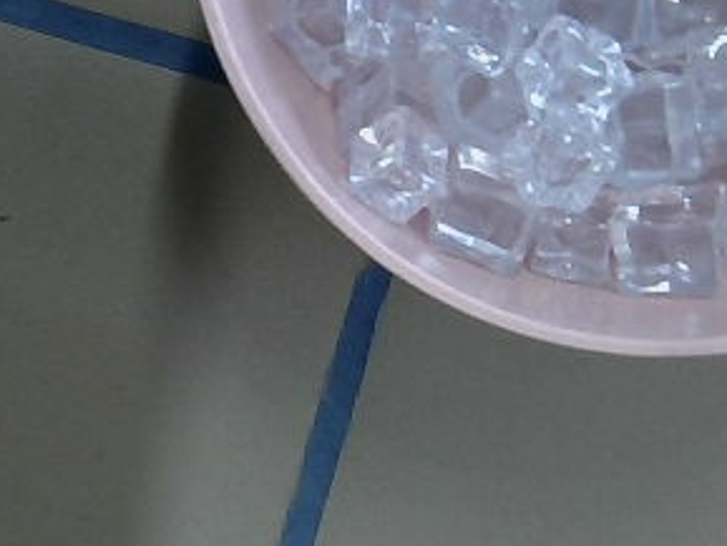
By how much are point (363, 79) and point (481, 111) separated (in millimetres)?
30

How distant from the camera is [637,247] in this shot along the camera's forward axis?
294mm

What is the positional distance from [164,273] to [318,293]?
1.81 inches

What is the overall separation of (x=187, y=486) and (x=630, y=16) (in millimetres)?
180

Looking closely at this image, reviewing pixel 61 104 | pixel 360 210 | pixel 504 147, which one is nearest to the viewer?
pixel 360 210

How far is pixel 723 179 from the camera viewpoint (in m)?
0.296

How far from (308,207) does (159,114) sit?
5.2cm

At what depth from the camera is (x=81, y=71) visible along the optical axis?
1.116 ft

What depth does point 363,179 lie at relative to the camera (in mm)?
282

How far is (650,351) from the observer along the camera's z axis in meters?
0.253

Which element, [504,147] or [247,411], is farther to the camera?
[247,411]

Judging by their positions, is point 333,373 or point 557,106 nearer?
point 557,106

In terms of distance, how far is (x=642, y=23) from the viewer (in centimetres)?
29.8

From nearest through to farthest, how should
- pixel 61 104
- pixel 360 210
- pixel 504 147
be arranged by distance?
pixel 360 210
pixel 504 147
pixel 61 104

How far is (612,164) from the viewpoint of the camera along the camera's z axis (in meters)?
0.294

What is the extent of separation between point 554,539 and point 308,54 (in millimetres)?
163

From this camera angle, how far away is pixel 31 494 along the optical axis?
34.2 centimetres

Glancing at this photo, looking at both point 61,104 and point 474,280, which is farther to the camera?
point 61,104

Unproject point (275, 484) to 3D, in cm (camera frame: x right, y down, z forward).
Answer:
(-2.6, 6.3, 34.6)

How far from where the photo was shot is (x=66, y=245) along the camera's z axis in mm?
341

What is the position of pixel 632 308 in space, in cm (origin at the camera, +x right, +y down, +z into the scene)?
(6.2, 0.8, 27.8)

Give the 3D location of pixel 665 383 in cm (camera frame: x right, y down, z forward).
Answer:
(8.8, 3.3, 35.2)

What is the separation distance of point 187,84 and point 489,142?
9.9 cm
